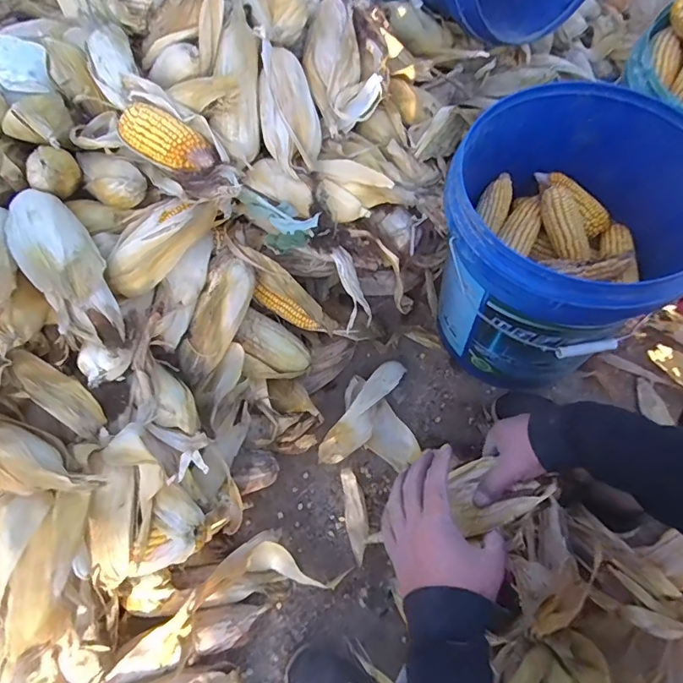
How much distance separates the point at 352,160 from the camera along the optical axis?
56.9cm

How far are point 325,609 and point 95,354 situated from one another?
18.38 inches

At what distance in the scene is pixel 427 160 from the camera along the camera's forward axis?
640 mm

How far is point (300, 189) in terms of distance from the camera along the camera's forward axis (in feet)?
1.86

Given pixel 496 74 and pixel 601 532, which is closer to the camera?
pixel 601 532

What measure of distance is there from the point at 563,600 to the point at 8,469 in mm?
664

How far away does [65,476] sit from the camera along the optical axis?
502 mm

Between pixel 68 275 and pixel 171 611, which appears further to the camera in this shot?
pixel 171 611

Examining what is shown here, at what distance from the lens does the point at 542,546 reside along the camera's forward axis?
64.6cm

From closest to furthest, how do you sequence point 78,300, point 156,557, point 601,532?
point 78,300, point 156,557, point 601,532

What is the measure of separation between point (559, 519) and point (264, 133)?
63.4 cm

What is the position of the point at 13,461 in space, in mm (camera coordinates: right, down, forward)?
(-341, 125, 507)

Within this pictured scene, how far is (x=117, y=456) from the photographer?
1.767 ft

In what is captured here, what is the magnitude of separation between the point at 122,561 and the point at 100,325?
281mm

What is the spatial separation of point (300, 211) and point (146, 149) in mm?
197

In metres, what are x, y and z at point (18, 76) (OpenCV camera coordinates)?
(-0.429, -0.352, 0.646)

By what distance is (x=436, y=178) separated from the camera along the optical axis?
2.095ft

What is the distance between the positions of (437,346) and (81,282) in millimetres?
596

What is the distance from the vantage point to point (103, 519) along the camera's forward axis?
554mm

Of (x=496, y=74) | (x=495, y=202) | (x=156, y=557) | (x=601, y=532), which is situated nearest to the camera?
(x=156, y=557)

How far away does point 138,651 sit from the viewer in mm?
650

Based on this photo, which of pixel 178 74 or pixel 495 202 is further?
pixel 495 202

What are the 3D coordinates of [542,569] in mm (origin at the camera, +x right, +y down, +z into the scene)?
(261, 296, 633)
